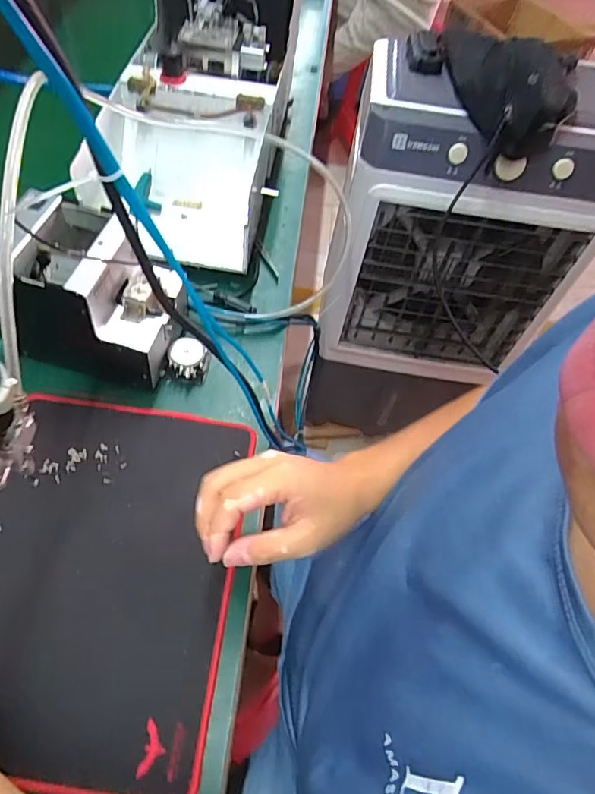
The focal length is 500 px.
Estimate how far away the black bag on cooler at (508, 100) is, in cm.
72.5
